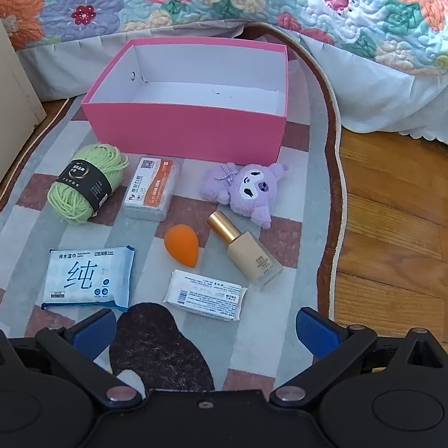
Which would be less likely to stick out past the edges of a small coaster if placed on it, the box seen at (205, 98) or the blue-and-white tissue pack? the blue-and-white tissue pack
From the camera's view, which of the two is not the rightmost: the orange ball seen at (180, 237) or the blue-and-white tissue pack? the blue-and-white tissue pack
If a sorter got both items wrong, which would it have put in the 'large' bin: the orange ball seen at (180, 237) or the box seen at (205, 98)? the orange ball
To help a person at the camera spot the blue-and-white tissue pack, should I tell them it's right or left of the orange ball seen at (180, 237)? left
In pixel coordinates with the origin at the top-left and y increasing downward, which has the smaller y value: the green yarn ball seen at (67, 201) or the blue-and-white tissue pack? the green yarn ball
